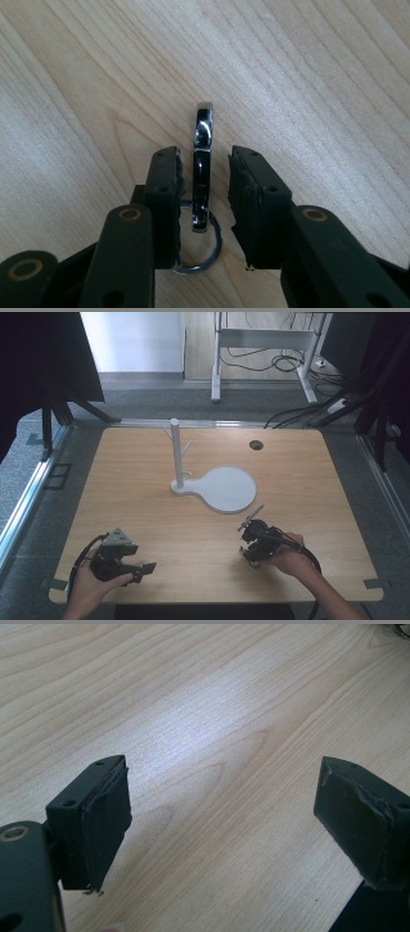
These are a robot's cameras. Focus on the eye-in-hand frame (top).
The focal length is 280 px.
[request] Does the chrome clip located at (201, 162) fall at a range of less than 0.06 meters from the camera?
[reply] nope
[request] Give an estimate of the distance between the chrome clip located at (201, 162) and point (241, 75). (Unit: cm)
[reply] My estimate is 4.6 centimeters.
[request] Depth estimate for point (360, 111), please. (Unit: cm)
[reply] The depth is 11.9 centimeters.
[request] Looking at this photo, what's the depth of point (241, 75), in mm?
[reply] Its depth is about 116 millimeters.
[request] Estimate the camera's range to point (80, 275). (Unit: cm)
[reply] Around 6.1 centimeters.
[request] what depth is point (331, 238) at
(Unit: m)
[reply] Point (331, 238) sits about 0.063 meters away.
